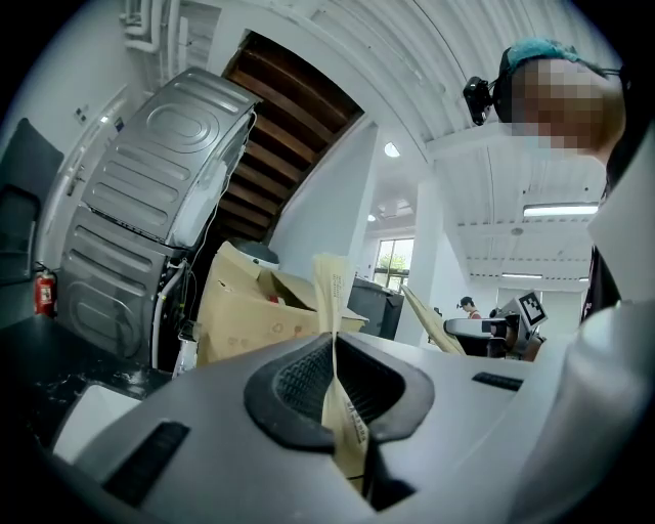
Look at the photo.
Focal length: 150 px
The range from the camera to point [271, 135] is 1.191 meters.
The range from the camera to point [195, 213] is 0.504 meters.
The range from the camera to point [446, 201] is 1.882 meters.
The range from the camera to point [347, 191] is 1.121 meters.
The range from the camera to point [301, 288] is 0.748 meters.
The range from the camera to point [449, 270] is 4.190 meters.
